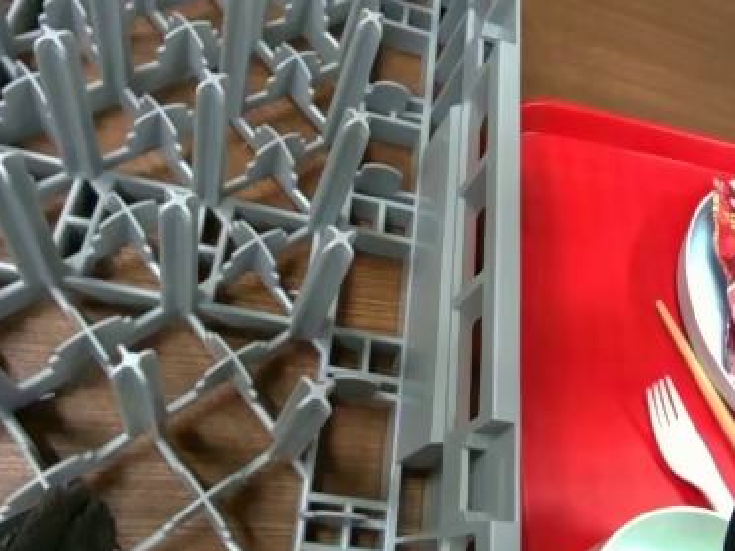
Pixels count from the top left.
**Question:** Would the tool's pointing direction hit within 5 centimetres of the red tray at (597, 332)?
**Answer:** no

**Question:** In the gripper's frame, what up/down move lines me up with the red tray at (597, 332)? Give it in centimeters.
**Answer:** 9.6 centimetres down

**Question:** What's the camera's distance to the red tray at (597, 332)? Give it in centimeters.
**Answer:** 34.1 centimetres

